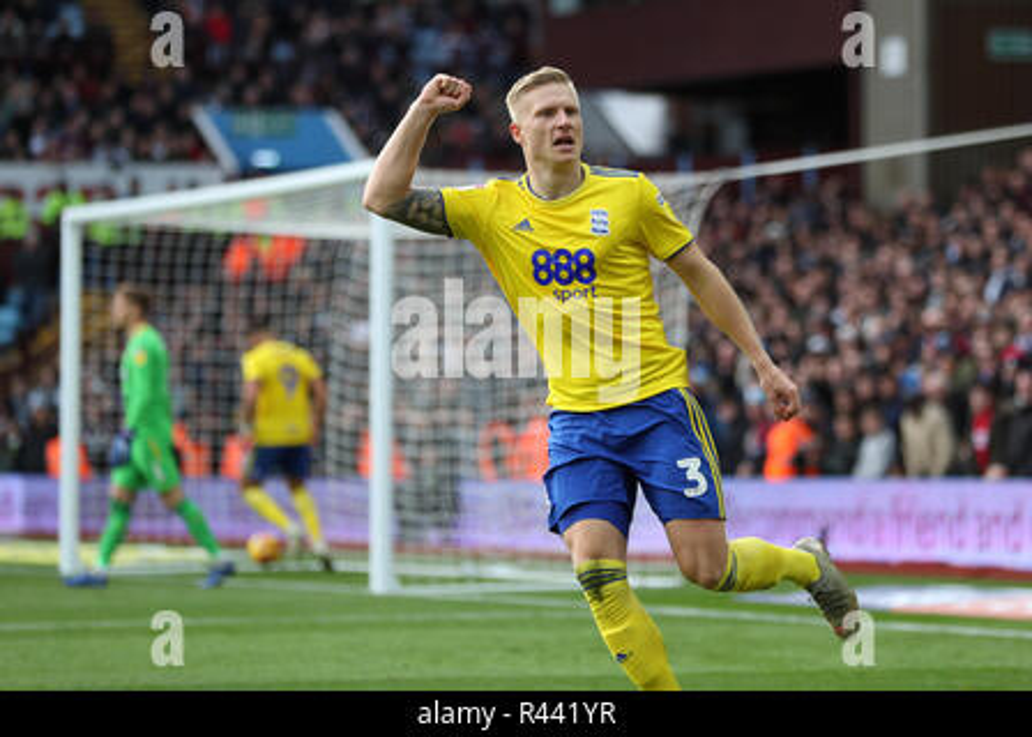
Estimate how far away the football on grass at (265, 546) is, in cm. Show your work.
Opposite edges: (245, 547), (285, 547)
Physical size ≈ 32.1 cm
Size in the image = 285 - 245 = 40 px
Focal length ≈ 1830 px
Depth = focal length × physical size / size in the image = 1830 × 32.1 / 40 = 1468.6 cm
